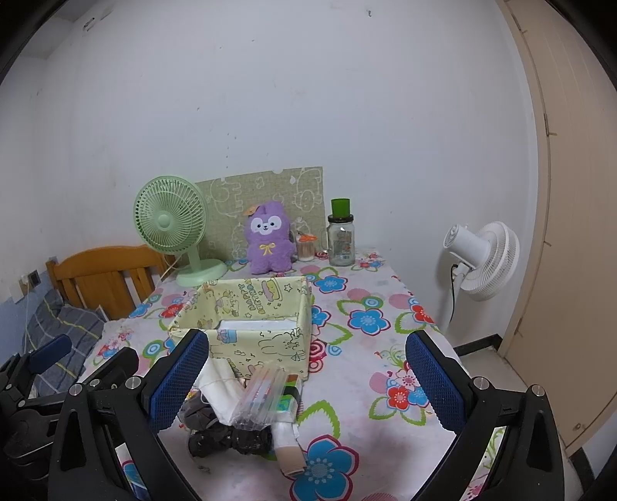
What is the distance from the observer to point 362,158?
0.69m

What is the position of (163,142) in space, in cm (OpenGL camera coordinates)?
(-49.2, 41.6, -62.9)

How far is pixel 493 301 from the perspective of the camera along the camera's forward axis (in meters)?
0.95

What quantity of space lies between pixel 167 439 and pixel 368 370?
307 millimetres

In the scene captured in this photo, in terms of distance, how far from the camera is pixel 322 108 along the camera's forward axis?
626 millimetres

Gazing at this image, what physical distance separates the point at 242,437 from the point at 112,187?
0.96 meters

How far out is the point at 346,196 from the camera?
74.1cm

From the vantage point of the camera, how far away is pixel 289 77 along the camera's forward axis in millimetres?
578

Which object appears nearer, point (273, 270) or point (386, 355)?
point (386, 355)

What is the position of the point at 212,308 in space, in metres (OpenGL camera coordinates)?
(-0.179, -0.085, -0.422)

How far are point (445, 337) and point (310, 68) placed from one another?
129.9cm

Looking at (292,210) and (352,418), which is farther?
(292,210)

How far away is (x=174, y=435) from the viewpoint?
0.713 ft

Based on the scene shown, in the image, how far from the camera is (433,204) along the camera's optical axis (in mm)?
754

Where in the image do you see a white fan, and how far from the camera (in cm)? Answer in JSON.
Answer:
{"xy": [482, 258], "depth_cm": 62.2}

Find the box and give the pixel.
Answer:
(255, 328)

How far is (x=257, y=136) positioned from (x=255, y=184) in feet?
0.52

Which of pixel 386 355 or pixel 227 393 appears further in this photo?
pixel 386 355

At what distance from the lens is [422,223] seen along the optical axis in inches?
30.76
